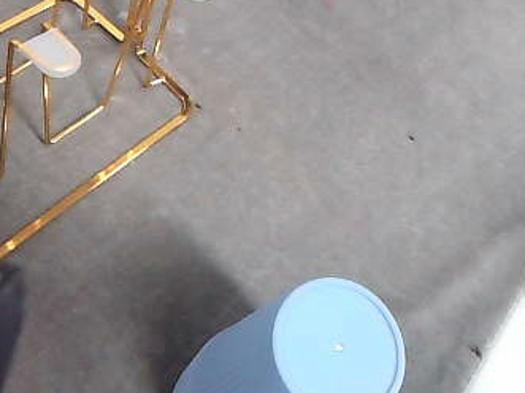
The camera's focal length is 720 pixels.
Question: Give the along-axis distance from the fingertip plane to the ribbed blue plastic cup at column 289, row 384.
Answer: 12.7 cm in the pointing direction.

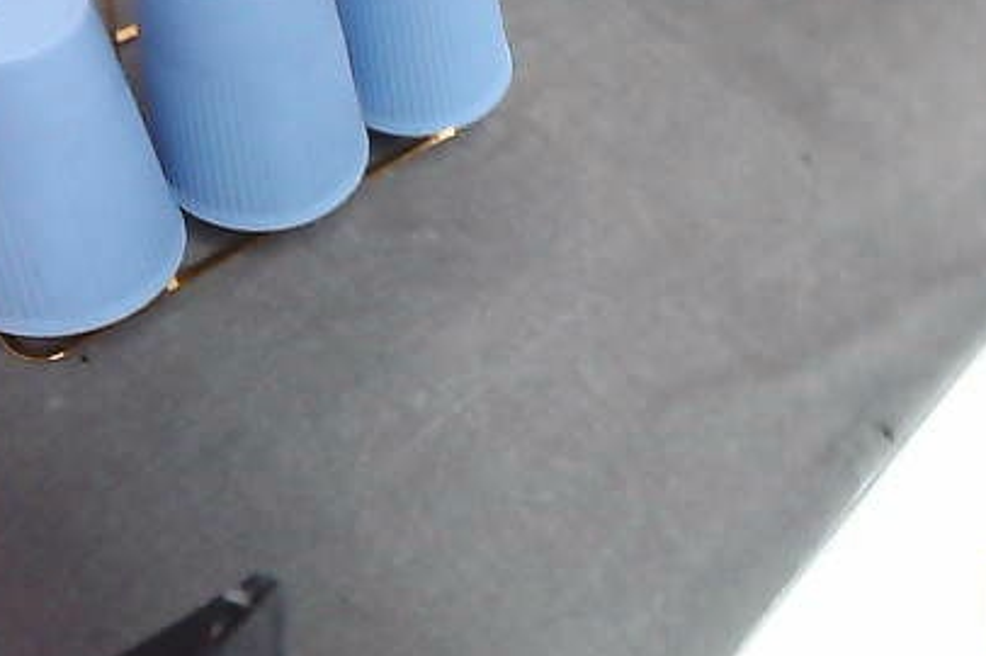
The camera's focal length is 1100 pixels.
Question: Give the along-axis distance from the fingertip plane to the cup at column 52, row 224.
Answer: 23.2 cm in the pointing direction.

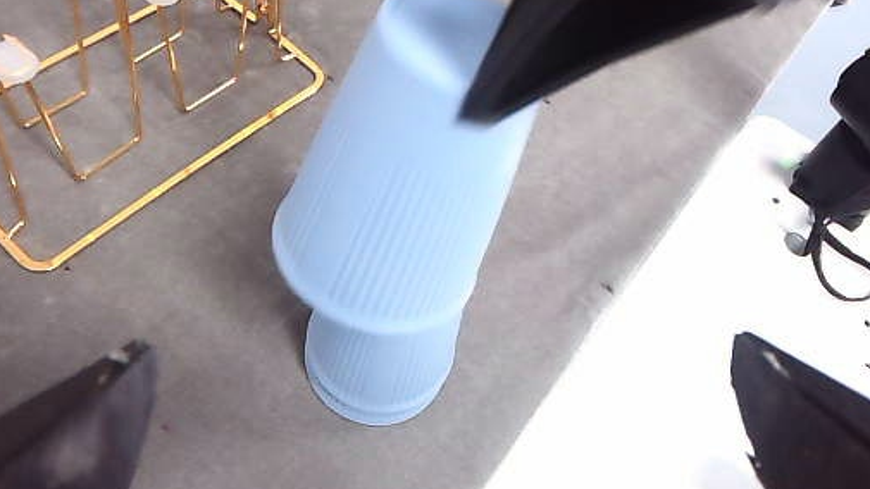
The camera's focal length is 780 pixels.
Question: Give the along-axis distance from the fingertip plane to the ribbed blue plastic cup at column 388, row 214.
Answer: 14.9 cm in the pointing direction.

